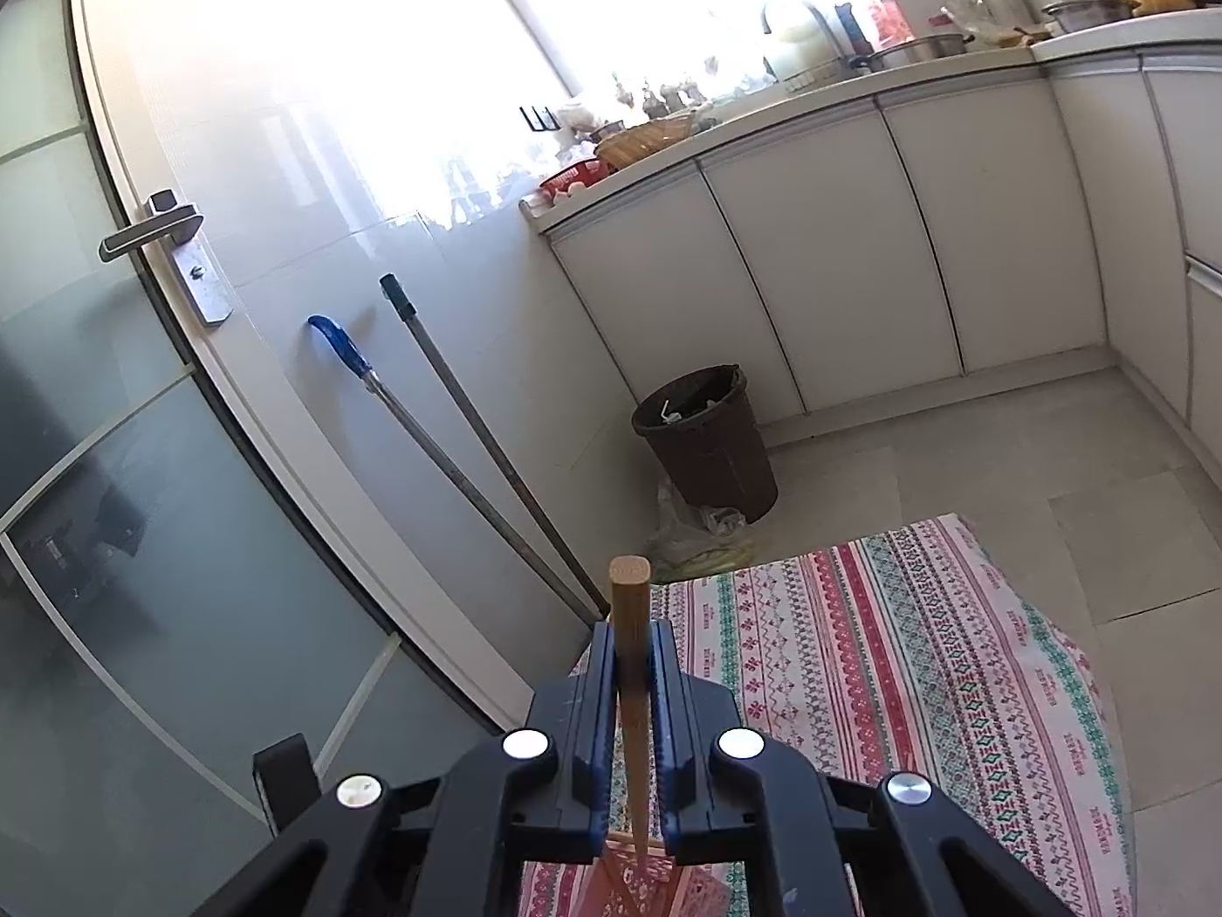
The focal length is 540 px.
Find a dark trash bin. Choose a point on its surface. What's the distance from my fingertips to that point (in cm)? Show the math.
Where the fingertips would meet: pixel (639, 656), depth ≈ 12.9 cm
Dark trash bin: pixel (713, 453), depth ≈ 106.0 cm
Forward = object depth - fingertip depth = 106.0 - 12.9 = 93.1 cm
Right of the fingertips ≈ 15.6 cm
Down from the fingertips ≈ -14.5 cm
Straight-line distance = √(forward² + right² + down²) = √(93.1² + 15.6² + (-14.5)²) = 95.5 cm
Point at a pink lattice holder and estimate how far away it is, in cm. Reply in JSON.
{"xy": [679, 906], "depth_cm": 26.5}
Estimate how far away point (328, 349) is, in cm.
62.2
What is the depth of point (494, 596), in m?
0.799
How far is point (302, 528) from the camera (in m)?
0.473
